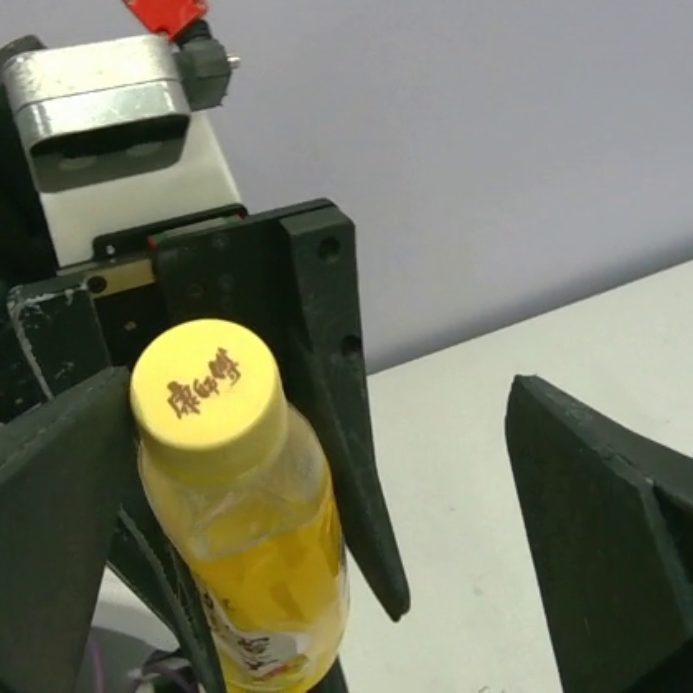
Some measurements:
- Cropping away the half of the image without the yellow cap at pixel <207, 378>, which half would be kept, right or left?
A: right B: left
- B: left
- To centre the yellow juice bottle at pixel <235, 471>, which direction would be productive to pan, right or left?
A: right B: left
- B: left
